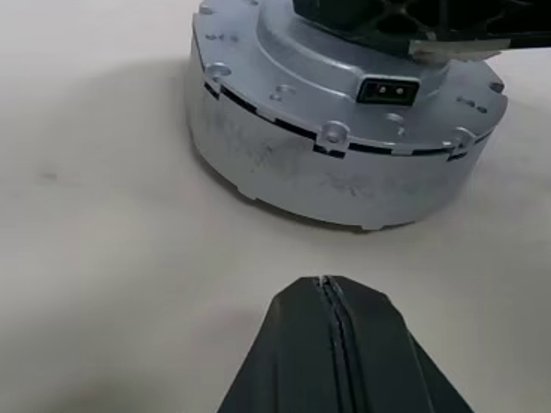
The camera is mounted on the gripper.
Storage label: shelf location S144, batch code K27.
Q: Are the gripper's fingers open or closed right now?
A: They look closed.
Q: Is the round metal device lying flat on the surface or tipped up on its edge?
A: The round metal device is lying flat on the surface.
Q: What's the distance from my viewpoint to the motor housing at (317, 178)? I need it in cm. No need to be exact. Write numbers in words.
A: sixteen centimetres
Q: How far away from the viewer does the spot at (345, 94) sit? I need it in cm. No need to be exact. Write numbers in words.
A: sixteen centimetres
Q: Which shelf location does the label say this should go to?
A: The label says it should go to shelf location S144.
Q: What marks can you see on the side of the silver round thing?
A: Faint scuffs and scratches
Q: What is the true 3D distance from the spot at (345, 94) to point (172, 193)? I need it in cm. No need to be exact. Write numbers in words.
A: six centimetres
